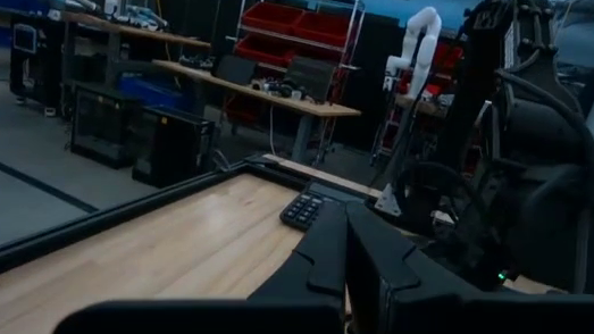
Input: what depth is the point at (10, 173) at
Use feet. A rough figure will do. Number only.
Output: 8
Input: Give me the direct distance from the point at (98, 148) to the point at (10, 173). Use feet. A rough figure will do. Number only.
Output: 2
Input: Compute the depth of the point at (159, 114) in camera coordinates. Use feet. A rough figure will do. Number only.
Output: 8
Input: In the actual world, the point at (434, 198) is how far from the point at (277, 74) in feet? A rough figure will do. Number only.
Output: 10
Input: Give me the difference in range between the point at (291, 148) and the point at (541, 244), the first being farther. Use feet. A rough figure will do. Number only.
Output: 11
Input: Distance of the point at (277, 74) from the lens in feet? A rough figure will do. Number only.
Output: 11
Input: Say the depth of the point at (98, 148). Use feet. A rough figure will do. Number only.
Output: 9
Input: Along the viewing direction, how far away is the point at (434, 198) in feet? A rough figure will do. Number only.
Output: 2
